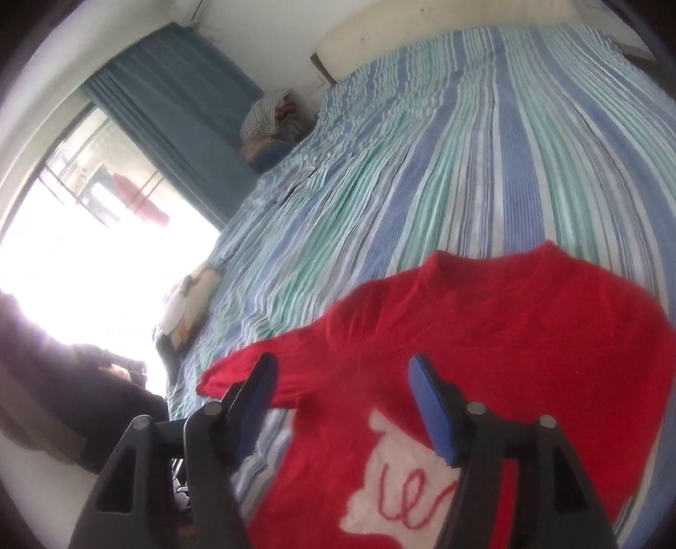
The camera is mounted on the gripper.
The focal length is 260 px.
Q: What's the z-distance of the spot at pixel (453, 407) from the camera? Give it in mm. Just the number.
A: 75
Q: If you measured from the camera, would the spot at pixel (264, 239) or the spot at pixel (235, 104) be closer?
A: spot at pixel (264, 239)
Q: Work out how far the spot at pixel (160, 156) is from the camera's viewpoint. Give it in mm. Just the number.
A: 1304
